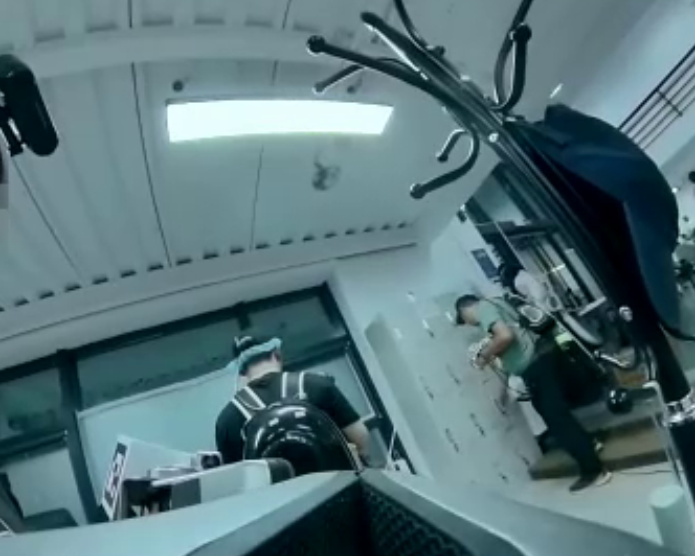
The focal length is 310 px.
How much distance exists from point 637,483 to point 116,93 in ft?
11.633

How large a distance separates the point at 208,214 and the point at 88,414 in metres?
1.943

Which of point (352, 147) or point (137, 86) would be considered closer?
point (137, 86)

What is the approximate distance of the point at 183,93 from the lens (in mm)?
1448

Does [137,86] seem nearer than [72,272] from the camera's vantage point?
Yes

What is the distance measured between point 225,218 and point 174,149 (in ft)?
2.442

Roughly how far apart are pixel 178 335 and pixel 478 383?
8.912 feet

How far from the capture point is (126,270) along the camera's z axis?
230.5cm

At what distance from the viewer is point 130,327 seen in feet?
8.214

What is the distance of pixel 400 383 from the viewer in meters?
2.467

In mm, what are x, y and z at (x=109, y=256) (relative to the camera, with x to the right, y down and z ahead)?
(-1774, -204, 2086)

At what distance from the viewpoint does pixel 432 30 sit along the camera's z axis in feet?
5.479

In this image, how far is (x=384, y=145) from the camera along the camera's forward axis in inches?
95.34

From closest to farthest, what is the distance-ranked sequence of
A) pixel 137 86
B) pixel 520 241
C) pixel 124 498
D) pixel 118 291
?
pixel 124 498
pixel 137 86
pixel 118 291
pixel 520 241

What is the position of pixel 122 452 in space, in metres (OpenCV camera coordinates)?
(-0.189, 0.138, 0.207)

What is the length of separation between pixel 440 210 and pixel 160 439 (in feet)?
11.466

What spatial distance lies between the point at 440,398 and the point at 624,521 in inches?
58.24

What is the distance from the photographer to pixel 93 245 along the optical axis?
1.932 meters

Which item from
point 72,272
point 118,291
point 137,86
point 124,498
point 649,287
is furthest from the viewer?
point 118,291

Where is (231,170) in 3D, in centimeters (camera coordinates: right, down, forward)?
(-77.1, -72.7, 203.4)

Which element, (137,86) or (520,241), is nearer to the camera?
(137,86)

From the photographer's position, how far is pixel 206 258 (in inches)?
105.56

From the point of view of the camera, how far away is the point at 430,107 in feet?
7.295
